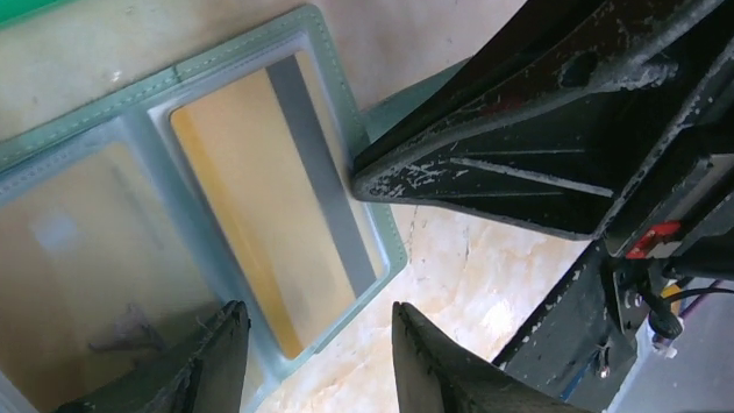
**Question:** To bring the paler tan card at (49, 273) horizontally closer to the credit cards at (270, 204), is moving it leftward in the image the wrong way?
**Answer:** Yes.

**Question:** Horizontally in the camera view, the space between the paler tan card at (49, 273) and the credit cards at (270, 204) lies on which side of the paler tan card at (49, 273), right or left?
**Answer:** Right.

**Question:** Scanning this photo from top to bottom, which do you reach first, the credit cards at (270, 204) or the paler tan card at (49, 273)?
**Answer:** The credit cards.

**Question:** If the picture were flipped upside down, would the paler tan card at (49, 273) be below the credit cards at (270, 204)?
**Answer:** No.

